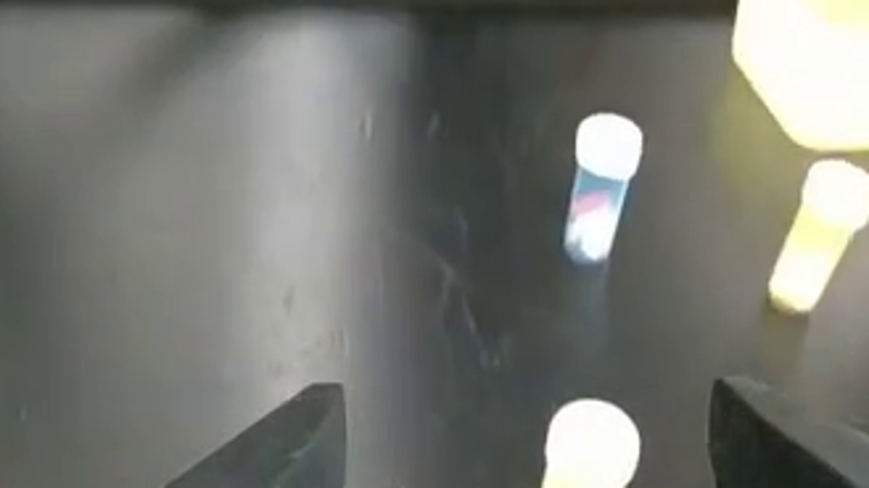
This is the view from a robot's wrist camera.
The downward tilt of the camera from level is 44°.
